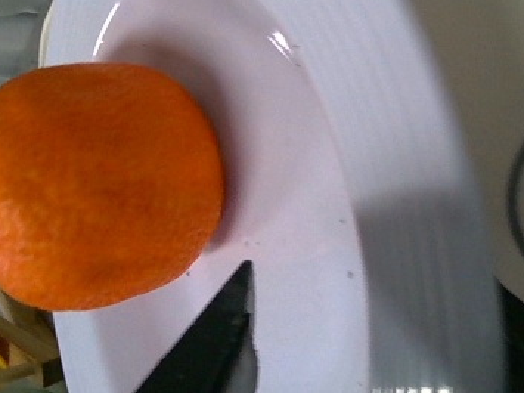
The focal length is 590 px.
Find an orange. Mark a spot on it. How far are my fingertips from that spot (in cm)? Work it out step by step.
Where the fingertips would meet: at (343, 275), depth ≈ 10.0 cm
Orange: at (95, 179), depth ≈ 14.4 cm
Ahead = object depth - fingertip depth = 14.4 - 10.0 = 4.4 cm
Right of the fingertips ≈ -5.7 cm
Down from the fingertips ≈ -1.4 cm
Distance = √(ahead² + right² + down²) = √(4.4² + (-5.7)² + (-1.4)²) = 7.3 cm
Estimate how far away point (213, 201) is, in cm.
17.0
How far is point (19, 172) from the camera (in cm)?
14.0
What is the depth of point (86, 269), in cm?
14.5
